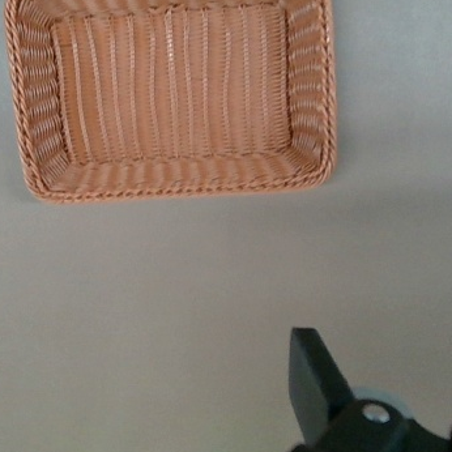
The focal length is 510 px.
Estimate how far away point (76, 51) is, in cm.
59.4
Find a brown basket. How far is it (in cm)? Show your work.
Position in the image: (167, 80)
Endpoints: (13, 90), (333, 72)
Apparent size = √((333 − 13)² + (90 − 72)²) = 321 px
Physical size ≈ 34.3 cm
Distance = focal length × physical size ÷ apparent size = 510 × 34.3 ÷ 321 = 54.5 cm
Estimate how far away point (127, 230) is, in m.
0.631
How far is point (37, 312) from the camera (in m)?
0.647
